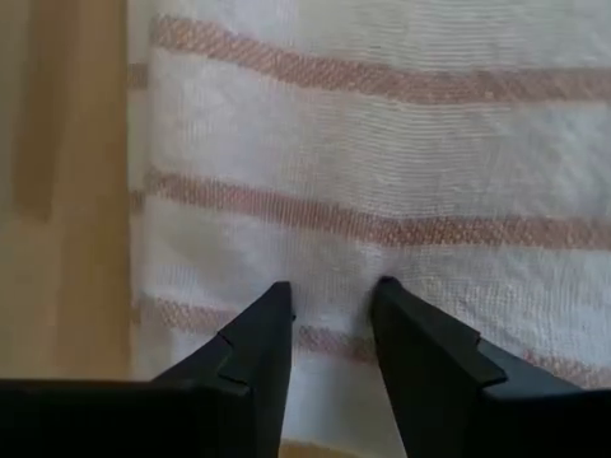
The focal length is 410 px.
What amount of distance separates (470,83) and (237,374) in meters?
0.080

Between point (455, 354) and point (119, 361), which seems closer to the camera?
point (455, 354)

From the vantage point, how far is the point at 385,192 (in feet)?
0.328

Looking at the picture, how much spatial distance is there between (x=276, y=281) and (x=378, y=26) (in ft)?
0.213

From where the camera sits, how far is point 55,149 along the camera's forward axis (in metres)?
0.106

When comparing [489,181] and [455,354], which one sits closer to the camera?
[455,354]

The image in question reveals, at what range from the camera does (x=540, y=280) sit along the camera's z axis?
0.099 metres

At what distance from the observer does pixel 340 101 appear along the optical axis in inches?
3.86

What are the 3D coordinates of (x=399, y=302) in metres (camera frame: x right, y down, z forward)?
(0.020, 0.016, 0.090)

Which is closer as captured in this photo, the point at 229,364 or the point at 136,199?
the point at 229,364

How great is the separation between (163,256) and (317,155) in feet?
0.156

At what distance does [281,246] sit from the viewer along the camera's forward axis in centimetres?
10.5

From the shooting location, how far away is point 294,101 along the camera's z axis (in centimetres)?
9.9

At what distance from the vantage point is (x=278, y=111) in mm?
99

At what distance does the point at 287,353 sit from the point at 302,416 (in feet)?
0.110

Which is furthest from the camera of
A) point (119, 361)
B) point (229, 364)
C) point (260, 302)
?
point (119, 361)

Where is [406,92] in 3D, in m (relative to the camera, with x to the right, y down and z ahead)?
(0.023, -0.031, 0.096)

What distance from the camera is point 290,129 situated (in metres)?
0.100

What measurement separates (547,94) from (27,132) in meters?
0.129

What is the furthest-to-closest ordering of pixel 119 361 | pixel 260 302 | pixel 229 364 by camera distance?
pixel 119 361, pixel 260 302, pixel 229 364

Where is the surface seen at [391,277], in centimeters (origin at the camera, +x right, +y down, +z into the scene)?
(2.1, 1.2, 10.5)

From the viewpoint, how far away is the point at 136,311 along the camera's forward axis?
113 mm
